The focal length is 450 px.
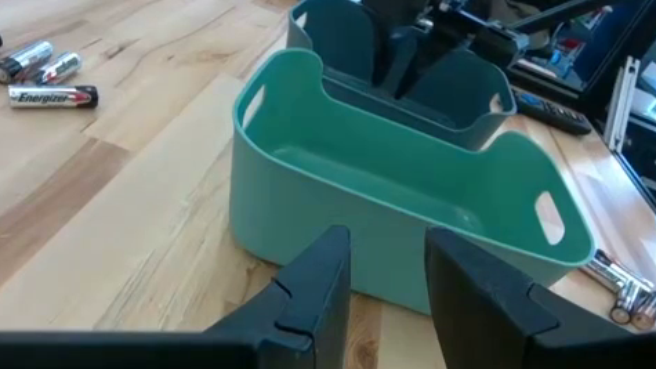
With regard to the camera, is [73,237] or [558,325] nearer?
[558,325]

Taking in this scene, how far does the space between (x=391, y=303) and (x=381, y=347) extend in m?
0.035

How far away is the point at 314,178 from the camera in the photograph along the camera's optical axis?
0.224 metres

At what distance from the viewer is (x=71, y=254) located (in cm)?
23.4

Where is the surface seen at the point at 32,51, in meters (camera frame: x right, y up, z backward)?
(-0.214, 0.096, -0.329)

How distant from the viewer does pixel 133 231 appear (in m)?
0.258

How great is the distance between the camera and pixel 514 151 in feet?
1.155

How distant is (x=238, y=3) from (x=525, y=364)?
62.0cm

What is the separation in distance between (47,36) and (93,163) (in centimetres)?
17.0

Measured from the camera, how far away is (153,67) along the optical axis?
40.1cm

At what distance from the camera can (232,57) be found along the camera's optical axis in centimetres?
47.0

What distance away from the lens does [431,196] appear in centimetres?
39.7

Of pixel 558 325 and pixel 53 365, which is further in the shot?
pixel 558 325

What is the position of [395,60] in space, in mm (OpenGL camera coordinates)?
(65, 118, -420)

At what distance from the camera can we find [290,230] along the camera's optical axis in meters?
0.253

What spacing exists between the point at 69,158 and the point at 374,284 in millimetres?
204

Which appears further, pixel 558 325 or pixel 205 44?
pixel 205 44
